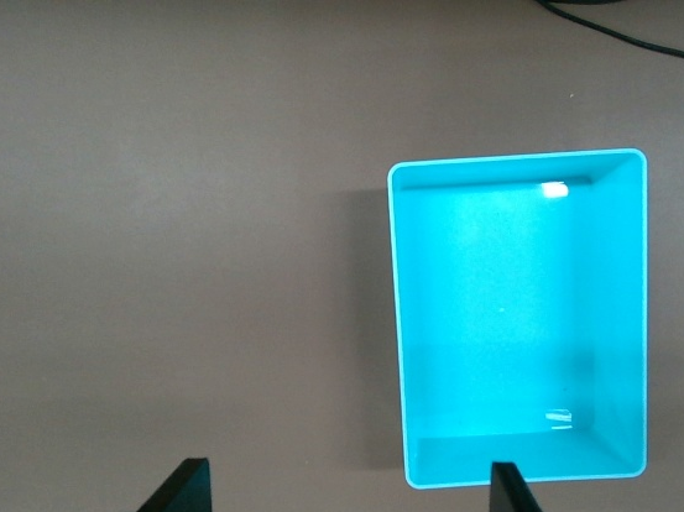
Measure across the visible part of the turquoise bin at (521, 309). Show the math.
True size ≈ 25.5 cm
Opposite edges: (397, 325), (647, 312)
Size in pixels = √((647 - 397)² + (325 - 312)²) = 250 px
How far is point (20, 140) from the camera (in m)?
0.54
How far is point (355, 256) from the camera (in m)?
0.55
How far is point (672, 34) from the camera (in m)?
0.51
